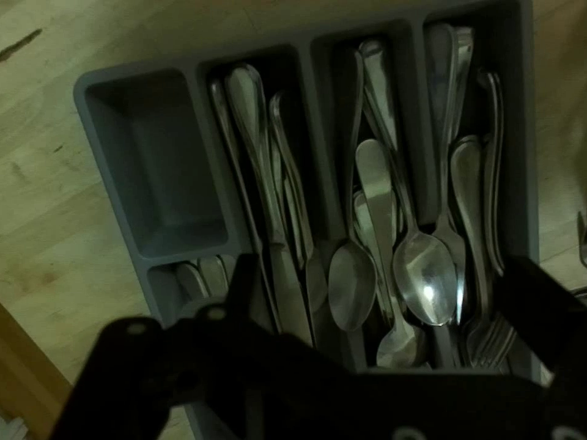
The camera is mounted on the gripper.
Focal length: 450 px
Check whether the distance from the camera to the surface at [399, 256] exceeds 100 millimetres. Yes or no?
Yes.

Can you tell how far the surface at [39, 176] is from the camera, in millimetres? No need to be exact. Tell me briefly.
It's 318 millimetres away.

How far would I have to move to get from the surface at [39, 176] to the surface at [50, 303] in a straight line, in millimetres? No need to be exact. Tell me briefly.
The distance is about 104 millimetres.

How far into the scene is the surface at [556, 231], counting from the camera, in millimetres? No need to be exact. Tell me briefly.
It's roughly 324 millimetres from the lens.

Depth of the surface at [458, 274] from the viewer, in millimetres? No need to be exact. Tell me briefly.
Its depth is about 309 millimetres.

